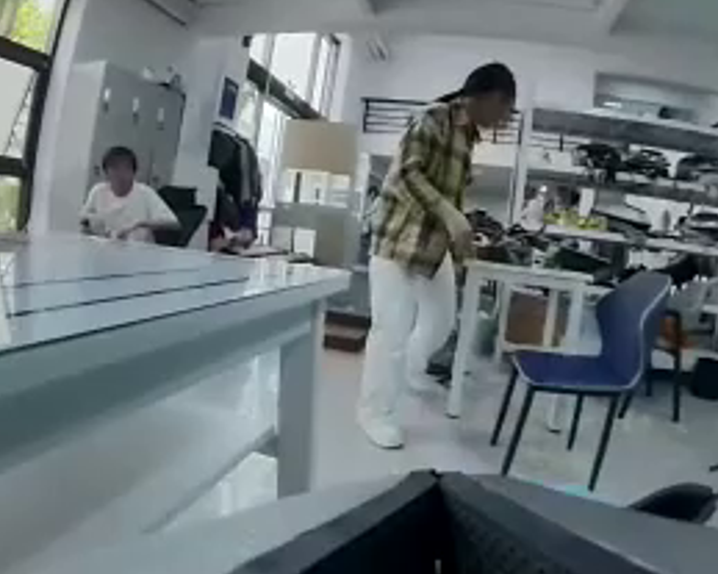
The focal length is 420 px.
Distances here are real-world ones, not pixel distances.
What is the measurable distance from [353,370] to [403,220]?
125.3cm

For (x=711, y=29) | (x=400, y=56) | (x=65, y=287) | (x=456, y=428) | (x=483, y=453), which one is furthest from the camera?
(x=400, y=56)

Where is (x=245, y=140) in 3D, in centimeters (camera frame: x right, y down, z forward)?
(-130.6, -163.4, 456.6)

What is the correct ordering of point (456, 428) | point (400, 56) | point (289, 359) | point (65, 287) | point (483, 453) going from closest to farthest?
point (65, 287)
point (289, 359)
point (483, 453)
point (456, 428)
point (400, 56)

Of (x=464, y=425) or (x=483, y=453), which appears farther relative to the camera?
(x=464, y=425)

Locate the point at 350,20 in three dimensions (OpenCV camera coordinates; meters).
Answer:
(-0.133, -2.298, 3.264)

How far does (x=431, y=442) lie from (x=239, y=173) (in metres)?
3.709

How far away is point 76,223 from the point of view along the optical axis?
8.973 ft

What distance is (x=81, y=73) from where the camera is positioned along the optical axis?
8.622ft

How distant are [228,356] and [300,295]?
100 millimetres

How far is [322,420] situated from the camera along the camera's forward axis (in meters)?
1.851

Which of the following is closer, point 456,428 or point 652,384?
point 456,428

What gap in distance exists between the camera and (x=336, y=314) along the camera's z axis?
3.285 m

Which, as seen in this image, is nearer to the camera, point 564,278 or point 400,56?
point 564,278

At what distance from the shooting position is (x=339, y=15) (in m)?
3.253

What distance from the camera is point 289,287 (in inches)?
16.01

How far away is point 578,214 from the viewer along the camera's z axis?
8.560 feet

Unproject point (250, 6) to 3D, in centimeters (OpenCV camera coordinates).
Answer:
(-109.5, -260.5, 349.9)

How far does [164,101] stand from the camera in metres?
3.224

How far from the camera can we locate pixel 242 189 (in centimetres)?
451.6

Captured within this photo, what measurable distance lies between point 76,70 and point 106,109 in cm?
43.0

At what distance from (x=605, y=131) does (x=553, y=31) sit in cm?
96.3

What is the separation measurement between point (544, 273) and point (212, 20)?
3.919 m
